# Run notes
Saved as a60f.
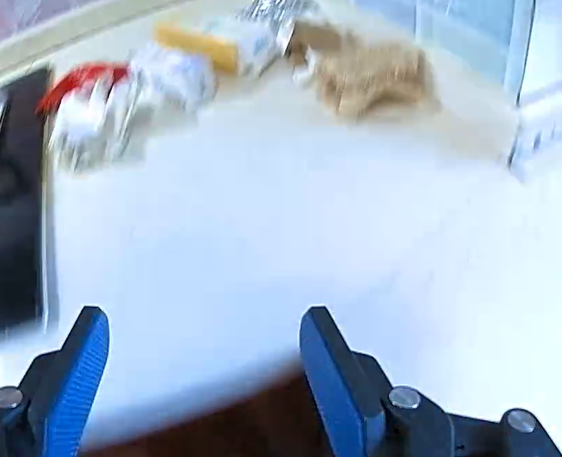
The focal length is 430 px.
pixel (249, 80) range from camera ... 39.4 centimeters
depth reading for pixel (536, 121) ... 27.7 centimeters
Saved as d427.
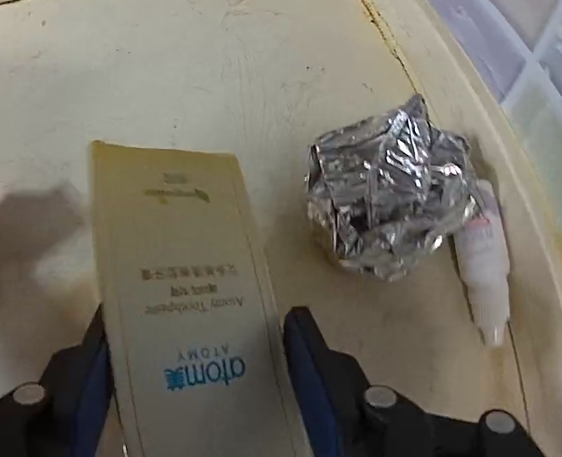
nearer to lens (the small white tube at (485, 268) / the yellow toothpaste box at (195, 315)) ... the yellow toothpaste box
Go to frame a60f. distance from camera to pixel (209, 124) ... 35.4 centimeters
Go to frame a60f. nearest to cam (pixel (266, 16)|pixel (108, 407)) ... pixel (108, 407)
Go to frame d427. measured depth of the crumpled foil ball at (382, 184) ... 16.8 centimeters
